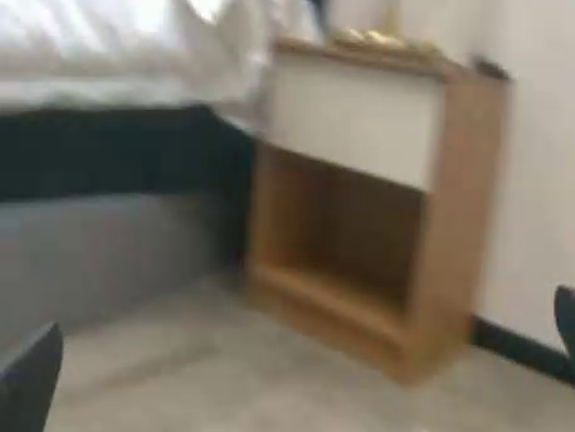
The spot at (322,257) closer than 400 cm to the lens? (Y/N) Y
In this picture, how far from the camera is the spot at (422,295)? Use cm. That's 113.4 cm.
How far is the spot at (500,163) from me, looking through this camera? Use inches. That's 52.4 in.
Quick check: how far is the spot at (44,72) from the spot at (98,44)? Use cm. Straight line: 9.5 cm.
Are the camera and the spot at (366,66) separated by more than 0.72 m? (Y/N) Y
